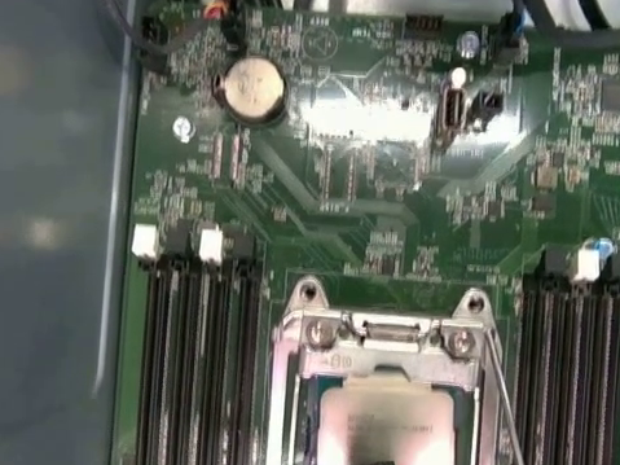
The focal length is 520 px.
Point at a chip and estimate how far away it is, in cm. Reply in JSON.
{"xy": [618, 99], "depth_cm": 17.3}
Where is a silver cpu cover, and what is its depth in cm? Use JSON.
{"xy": [399, 374], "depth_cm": 16.5}
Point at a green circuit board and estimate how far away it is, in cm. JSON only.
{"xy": [347, 193], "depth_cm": 17.3}
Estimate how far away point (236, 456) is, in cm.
17.0
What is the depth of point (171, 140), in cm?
17.4
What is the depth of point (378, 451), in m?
0.16
